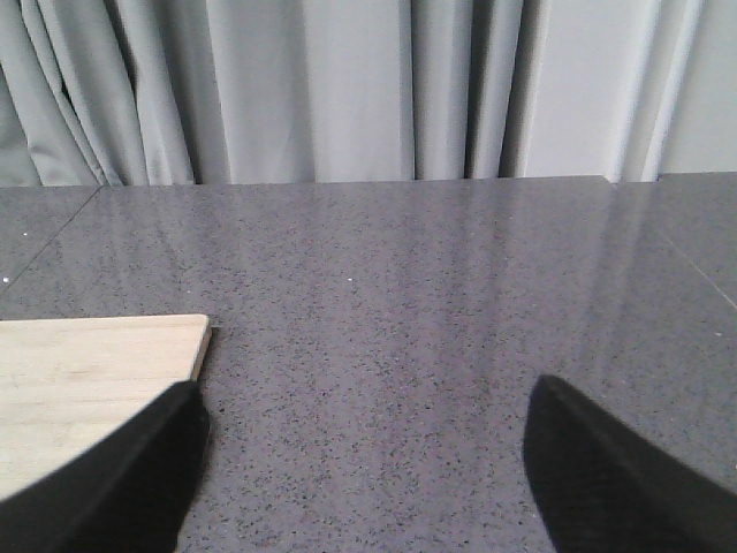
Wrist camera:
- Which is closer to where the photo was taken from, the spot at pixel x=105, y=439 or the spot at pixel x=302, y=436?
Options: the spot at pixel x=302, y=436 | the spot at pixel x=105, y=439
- the spot at pixel x=105, y=439
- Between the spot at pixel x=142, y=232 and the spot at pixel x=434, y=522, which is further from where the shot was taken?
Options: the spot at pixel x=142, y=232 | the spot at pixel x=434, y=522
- the spot at pixel x=142, y=232
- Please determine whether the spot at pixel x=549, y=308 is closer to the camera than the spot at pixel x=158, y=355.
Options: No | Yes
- No
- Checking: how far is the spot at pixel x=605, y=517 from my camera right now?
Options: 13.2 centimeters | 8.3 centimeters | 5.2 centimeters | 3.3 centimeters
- 8.3 centimeters
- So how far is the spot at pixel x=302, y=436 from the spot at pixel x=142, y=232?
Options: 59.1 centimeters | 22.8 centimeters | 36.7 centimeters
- 36.7 centimeters
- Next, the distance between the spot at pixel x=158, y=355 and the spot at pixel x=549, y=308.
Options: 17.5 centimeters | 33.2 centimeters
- 33.2 centimeters
